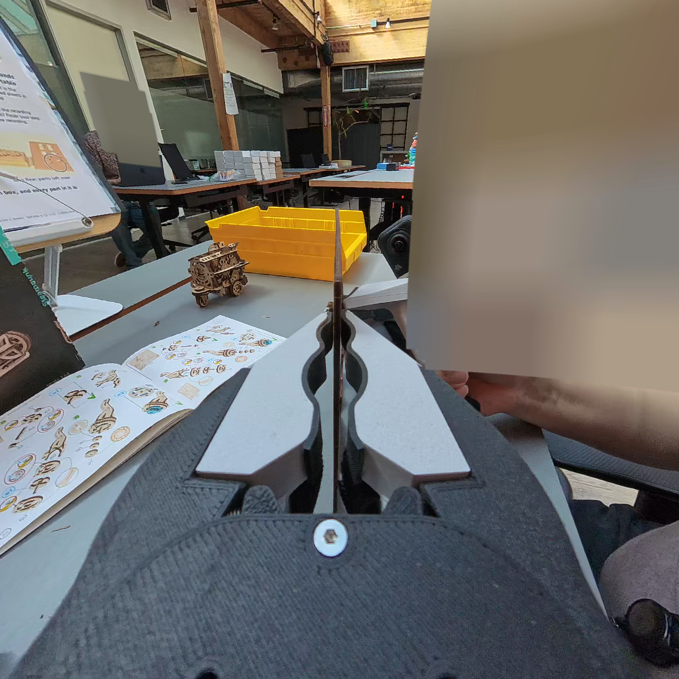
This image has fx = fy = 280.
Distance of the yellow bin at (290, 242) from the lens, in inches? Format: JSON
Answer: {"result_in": 22}
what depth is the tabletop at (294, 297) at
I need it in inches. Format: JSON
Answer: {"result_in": 20}
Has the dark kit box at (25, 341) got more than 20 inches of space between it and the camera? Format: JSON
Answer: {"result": false}
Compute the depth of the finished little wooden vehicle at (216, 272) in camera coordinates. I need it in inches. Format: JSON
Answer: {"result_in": 19}
